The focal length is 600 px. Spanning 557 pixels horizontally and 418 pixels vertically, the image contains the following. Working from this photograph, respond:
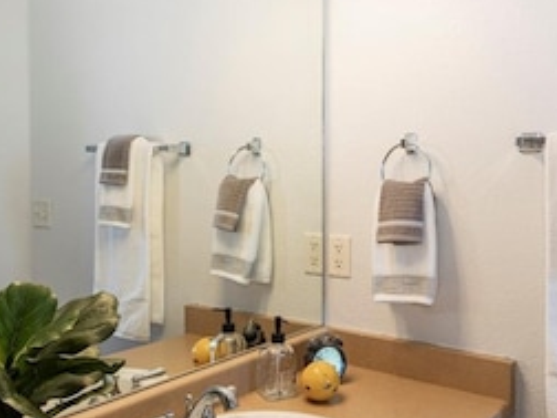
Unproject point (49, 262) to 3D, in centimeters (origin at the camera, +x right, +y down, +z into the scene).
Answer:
(-43, 10, 123)

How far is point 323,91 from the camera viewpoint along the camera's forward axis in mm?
1731

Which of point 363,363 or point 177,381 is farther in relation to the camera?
point 363,363

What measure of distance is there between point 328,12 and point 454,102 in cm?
49

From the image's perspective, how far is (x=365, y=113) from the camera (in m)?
1.65

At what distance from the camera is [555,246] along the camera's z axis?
123 centimetres

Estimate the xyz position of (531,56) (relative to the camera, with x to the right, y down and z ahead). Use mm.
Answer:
(608, -365, 1337)

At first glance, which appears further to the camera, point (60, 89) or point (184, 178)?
point (184, 178)

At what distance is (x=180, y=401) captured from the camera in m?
1.35

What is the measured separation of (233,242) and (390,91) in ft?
1.93

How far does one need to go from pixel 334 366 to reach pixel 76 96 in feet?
2.79

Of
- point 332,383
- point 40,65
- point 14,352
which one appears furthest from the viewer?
point 332,383

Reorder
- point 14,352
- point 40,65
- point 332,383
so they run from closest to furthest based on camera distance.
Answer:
point 14,352 < point 40,65 < point 332,383

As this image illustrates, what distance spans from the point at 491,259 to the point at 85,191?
3.10ft

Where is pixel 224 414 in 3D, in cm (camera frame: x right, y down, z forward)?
(-11, 45, 137)

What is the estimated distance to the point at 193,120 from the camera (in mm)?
1532

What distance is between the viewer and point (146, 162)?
1.42m

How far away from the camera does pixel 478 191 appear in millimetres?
1442

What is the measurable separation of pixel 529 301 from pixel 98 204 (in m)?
1.00

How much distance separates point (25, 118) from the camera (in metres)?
1.19

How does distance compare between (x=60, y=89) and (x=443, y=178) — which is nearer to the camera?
(x=60, y=89)

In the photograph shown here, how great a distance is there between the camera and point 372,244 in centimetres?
165

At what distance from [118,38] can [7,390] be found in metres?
0.82
